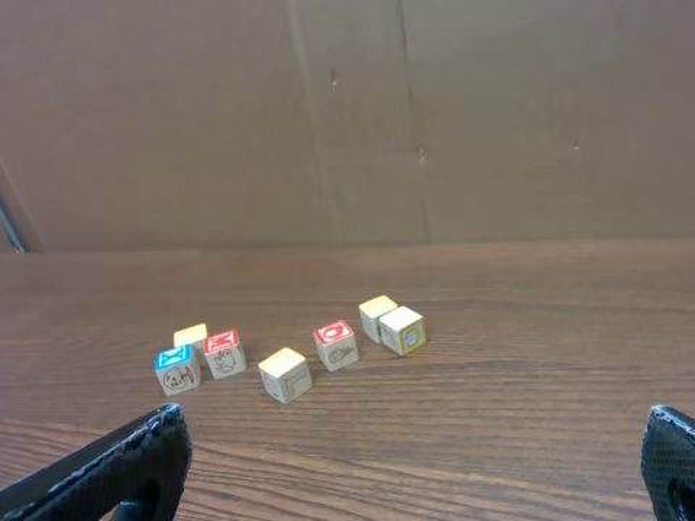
How far do the arm's fingertips sit from the pale block near (283, 368)?
Answer: 32.0 centimeters
